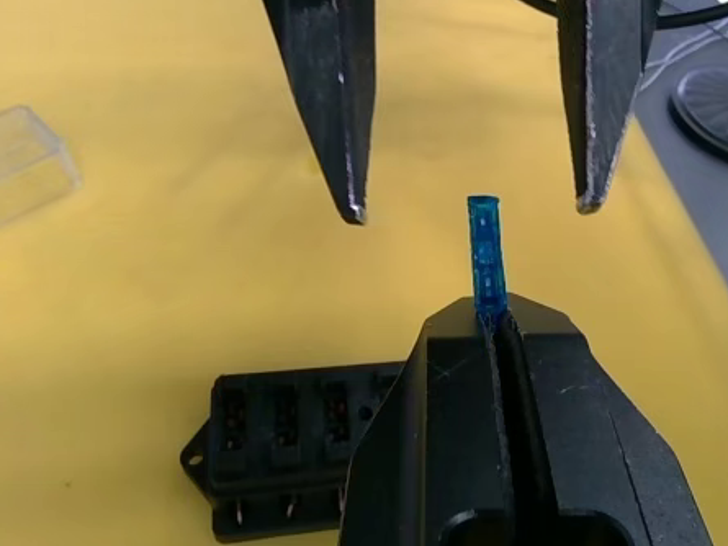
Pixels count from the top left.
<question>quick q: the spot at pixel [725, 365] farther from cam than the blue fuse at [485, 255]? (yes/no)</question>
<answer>yes</answer>
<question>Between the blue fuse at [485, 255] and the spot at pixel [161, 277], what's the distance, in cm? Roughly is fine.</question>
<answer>19 centimetres</answer>
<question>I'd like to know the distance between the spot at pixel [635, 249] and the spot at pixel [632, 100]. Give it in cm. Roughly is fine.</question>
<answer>20 centimetres</answer>
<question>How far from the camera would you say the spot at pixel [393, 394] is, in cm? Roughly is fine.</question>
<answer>7 centimetres</answer>
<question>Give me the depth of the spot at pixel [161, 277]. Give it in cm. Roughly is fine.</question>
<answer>25 centimetres</answer>
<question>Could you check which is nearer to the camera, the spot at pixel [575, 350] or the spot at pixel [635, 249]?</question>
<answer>the spot at pixel [575, 350]</answer>
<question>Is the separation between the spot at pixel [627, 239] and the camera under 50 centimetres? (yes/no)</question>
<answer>yes</answer>
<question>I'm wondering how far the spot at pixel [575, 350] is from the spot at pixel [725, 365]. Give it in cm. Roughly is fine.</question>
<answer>20 centimetres</answer>
